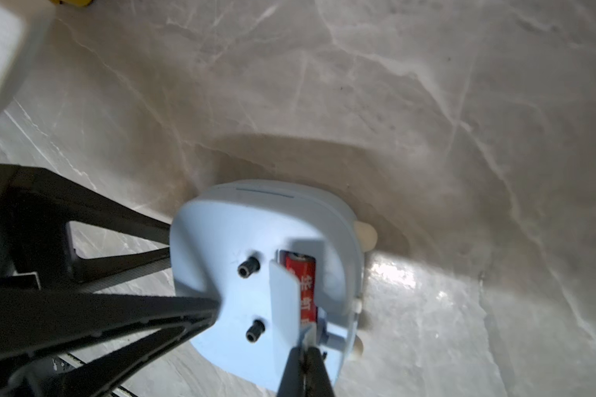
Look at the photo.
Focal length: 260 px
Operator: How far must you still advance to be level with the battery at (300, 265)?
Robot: Looks like 1.9 cm.
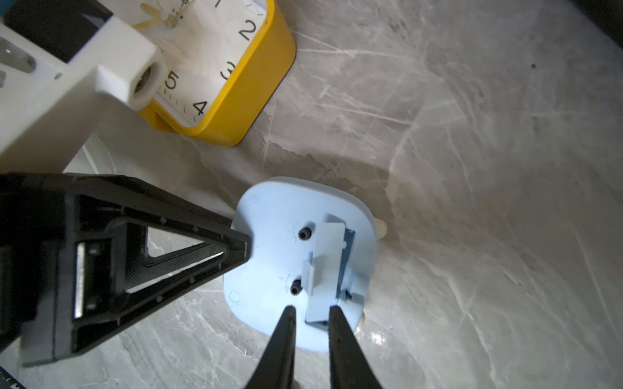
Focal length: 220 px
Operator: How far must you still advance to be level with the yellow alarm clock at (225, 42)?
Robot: Looks like 10.7 cm.
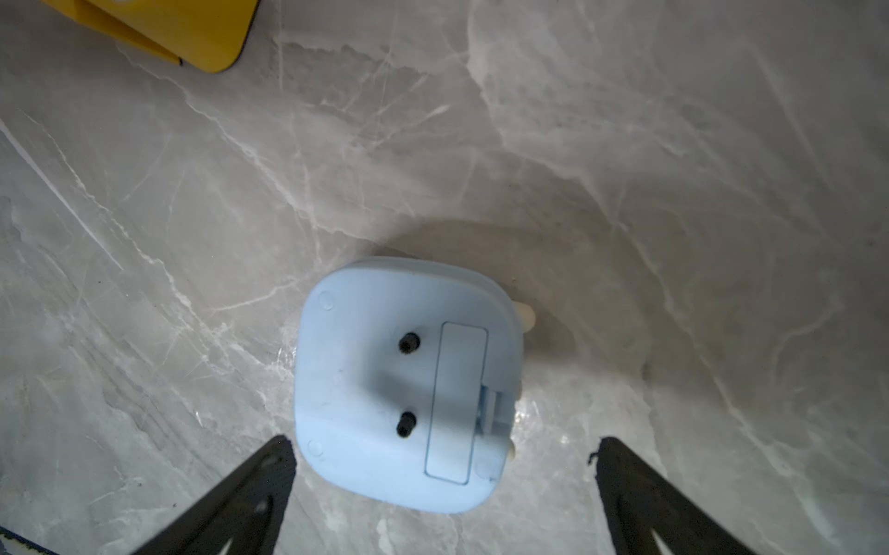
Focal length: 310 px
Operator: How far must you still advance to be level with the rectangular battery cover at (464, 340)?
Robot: Looks like 3.1 cm.
